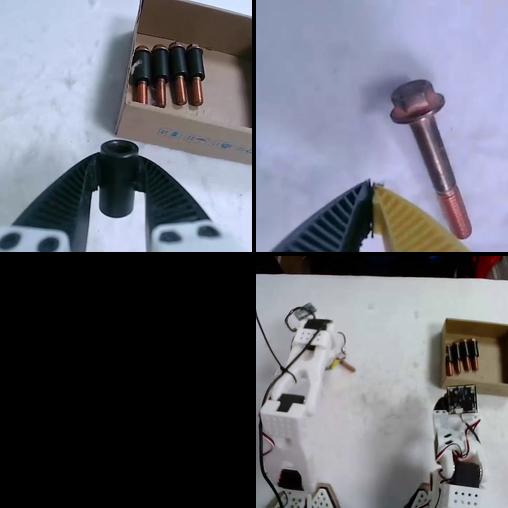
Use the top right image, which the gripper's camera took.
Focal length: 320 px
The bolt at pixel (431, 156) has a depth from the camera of 129 millimetres.
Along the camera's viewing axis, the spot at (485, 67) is 127 millimetres out.
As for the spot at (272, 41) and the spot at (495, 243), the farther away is the spot at (495, 243).
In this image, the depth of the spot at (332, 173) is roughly 136 millimetres.
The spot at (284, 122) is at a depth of 128 millimetres.
